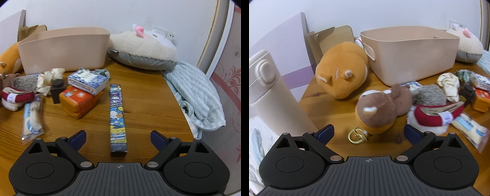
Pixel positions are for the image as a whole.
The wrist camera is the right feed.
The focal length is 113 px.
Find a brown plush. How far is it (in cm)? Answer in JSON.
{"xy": [381, 111], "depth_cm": 14.0}
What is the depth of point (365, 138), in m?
0.18
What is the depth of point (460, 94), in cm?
18.7
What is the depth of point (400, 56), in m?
0.20
